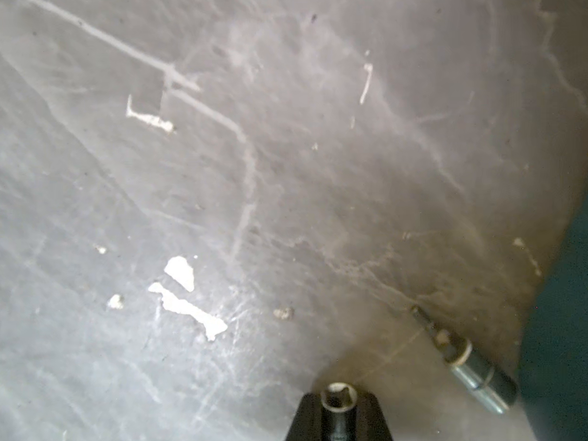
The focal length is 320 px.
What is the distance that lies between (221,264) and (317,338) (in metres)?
0.03

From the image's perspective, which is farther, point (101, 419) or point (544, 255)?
point (101, 419)

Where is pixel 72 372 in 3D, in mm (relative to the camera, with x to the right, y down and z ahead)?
(-67, 44, 107)

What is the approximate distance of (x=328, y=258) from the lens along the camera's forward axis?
9.0 cm

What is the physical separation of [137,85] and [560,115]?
4.28 inches

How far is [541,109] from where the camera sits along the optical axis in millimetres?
75

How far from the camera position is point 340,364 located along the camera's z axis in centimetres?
9.4

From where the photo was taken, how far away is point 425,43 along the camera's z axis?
0.08 metres

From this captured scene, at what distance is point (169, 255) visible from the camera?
96mm

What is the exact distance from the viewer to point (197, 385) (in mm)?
102

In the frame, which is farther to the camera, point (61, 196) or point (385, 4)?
point (61, 196)

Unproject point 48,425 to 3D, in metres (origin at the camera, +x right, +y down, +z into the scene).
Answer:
(-0.077, 0.061, 0.111)

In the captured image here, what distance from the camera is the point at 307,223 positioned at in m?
0.09

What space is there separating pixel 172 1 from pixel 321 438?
0.368 feet

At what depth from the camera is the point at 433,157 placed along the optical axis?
81 millimetres

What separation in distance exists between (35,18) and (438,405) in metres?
0.15

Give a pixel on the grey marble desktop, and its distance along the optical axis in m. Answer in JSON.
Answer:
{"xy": [112, 188], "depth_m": 0.095}
